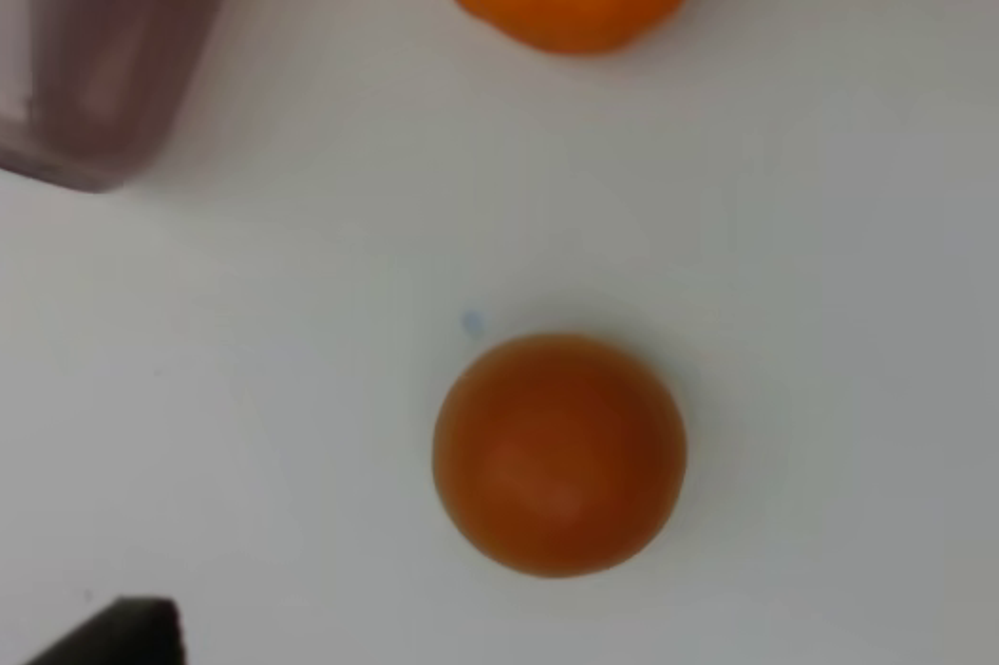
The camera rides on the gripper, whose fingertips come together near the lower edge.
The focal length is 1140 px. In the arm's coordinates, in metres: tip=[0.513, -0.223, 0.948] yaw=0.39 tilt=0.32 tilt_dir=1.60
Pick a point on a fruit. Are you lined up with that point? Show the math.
Fruit: at (557, 453)
Going straight down, the gripper lands at: (519, 417)
Error right in the image ≈ 0.009 m
Error up in the image ≈ -0.008 m
Image right, in the arm's axes = (cos(yaw), sin(yaw)) = (cos(0.39), sin(0.39)) = (0.925, 0.380)
Image up, in the arm's axes = (-sin(yaw), cos(yaw)) = (-0.380, 0.925)
Move = error right × image right + error up × image up = 0.009 × (0.925, 0.380) + (-0.008) × (-0.380, 0.925) = (0.011, -0.004) m
New position = tip + move = (0.513, -0.223) + (0.011, -0.004) = (0.524, -0.227) m
Distance to move = √(0.011² + (-0.004)²) = 0.012 m
Lined up (within 0.02 m)? 0.012 < 0.02, so yes
